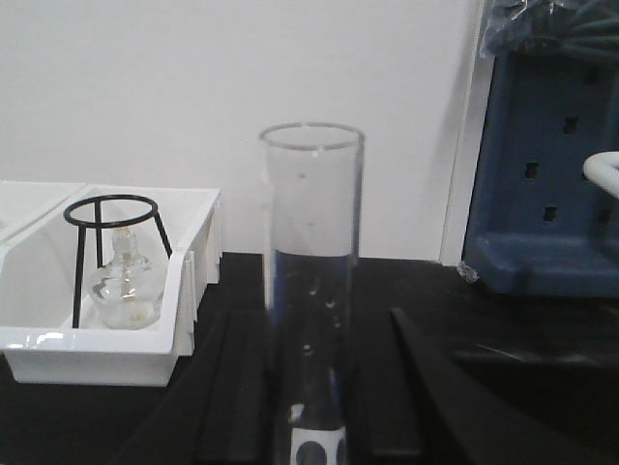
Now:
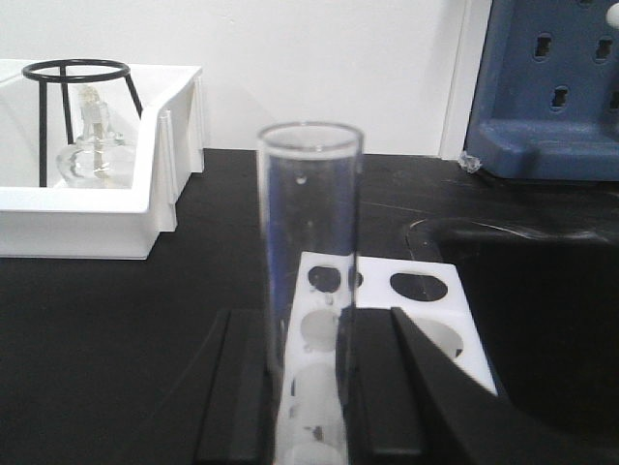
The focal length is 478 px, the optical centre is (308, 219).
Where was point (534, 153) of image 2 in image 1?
[527, 272]
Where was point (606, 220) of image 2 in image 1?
[597, 340]
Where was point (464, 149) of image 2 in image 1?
[463, 258]
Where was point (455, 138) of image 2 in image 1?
[453, 244]
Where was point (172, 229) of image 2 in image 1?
[190, 353]
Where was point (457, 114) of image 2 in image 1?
[455, 225]
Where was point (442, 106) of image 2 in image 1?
[441, 216]
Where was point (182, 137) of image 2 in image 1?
[201, 258]
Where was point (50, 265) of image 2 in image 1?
[80, 394]
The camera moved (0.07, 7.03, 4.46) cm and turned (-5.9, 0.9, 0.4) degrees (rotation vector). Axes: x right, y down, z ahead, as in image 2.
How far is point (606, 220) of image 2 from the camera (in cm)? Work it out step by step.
In image 1: (597, 340)
Lens distortion: small
Corrected for the turn = (597, 340) rotated by (5.9, -0.9, -0.4) degrees = (582, 286)
Shift in y = 286 - 220 = 66 px
Pixels from centre = 286 - 219 = 67 px
Depth = (focal length · move down - pixels from centre · move ahead) / shift = (478 · 7.03 - 67 · 4.46) / 66 = (3360.34 - 298.82) / 66 = 3061.52 / 66 = 46.4 cm
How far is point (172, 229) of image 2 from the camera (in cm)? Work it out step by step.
In image 1: (190, 353)
Lens distortion: small
Corrected for the turn = (190, 353) rotated by (5.9, -0.9, -0.4) degrees = (186, 302)
Shift in y = 302 - 229 = 73 px
Pixels from centre = 302 - 219 = 83 px
Depth = (focal length · move down - pixels from centre · move ahead) / shift = (478 · 7.03 - 83 · 4.46) / 73 = (3360.34 - 370.18) / 73 = 2990.16 / 73 = 41.0 cm
